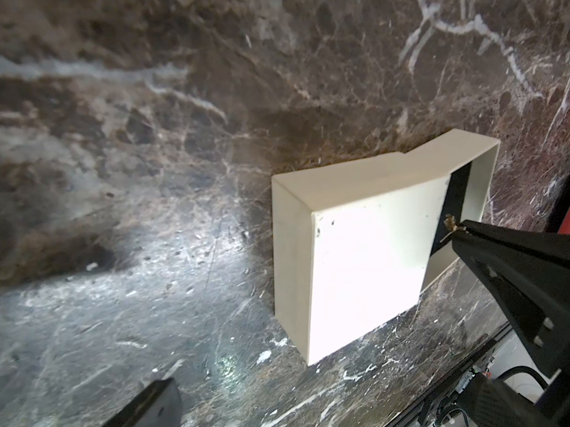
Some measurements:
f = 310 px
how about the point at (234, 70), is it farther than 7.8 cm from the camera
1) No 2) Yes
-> 2
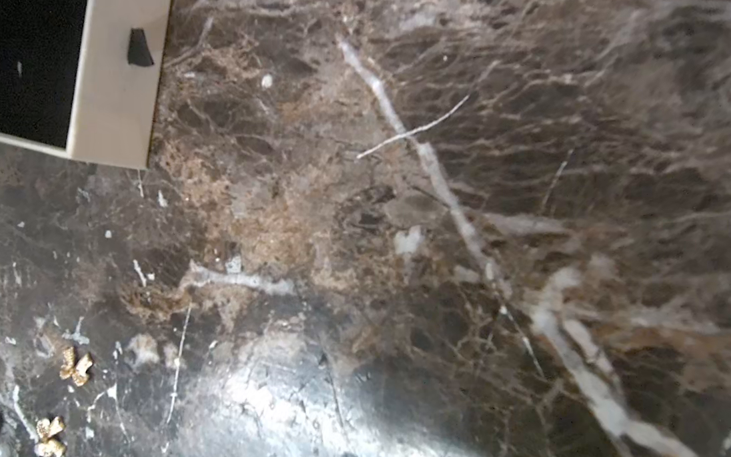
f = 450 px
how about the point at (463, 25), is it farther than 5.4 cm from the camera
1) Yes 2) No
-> 1
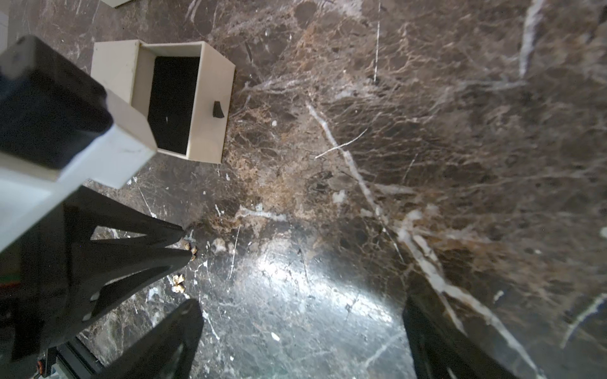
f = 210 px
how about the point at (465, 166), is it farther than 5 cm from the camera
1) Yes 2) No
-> 1
